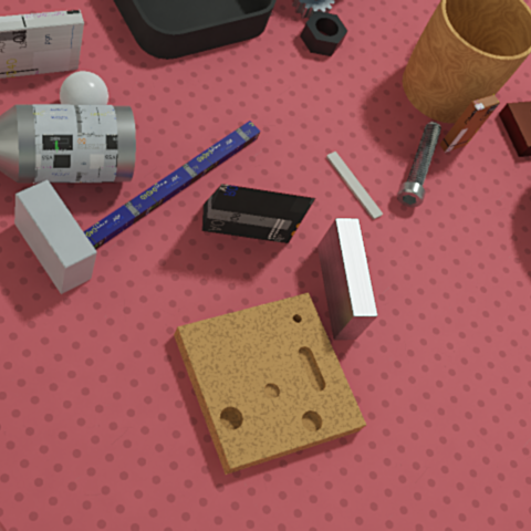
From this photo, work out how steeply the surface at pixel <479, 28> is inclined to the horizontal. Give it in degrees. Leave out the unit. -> 88
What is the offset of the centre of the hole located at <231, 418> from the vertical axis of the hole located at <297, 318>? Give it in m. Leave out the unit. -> 0.11
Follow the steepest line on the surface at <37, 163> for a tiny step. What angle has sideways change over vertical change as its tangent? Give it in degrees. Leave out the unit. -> 26
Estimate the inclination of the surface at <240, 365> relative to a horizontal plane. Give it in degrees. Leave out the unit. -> 0
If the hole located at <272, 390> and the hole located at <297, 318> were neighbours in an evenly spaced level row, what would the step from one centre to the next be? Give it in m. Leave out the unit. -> 0.07
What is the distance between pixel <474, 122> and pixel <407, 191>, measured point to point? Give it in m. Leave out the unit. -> 0.10
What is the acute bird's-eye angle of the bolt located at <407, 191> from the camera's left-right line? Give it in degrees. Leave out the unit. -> 70
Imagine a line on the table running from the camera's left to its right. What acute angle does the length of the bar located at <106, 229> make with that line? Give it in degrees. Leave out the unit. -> 45
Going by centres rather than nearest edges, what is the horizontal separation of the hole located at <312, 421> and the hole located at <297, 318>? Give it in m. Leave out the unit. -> 0.09
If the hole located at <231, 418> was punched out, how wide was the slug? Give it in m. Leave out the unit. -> 0.02
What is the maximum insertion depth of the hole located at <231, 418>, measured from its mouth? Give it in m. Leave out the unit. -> 0.01
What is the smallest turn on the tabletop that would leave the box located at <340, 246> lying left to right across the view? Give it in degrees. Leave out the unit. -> 83
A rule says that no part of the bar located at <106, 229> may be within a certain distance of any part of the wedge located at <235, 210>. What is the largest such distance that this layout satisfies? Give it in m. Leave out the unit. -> 0.02
